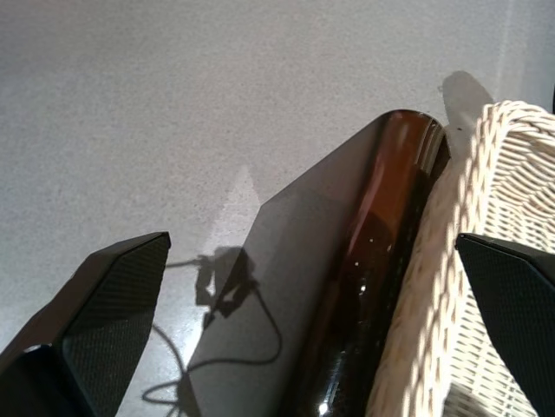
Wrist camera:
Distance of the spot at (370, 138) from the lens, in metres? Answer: 0.267 m.
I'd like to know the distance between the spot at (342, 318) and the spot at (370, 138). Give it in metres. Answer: 0.142 m.
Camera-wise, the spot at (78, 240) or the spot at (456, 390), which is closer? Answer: The spot at (456, 390).
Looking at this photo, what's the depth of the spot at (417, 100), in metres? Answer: 0.694 m.
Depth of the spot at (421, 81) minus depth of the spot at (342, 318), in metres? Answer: 0.506 m.
